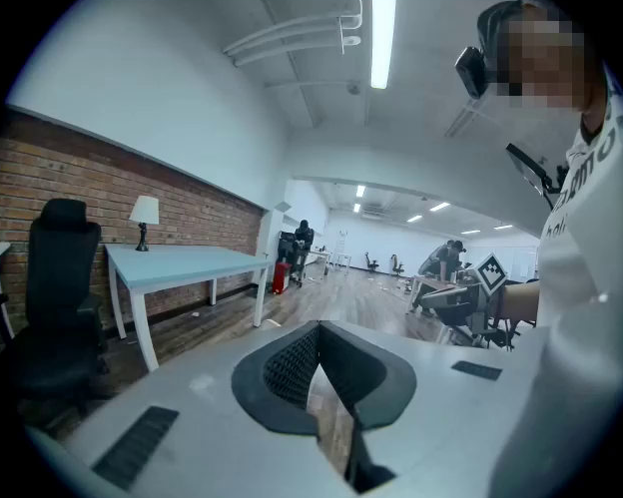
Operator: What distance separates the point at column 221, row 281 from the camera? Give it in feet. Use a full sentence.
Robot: The camera sees the point at column 221, row 281 at a depth of 6.1 ft.
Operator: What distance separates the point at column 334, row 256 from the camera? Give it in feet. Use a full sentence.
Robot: The camera sees the point at column 334, row 256 at a depth of 21.5 ft.
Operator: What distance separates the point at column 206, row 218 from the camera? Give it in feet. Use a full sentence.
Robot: The camera sees the point at column 206, row 218 at a depth of 4.8 ft.
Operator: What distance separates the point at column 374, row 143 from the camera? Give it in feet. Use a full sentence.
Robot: The camera sees the point at column 374, row 143 at a depth of 7.0 ft.
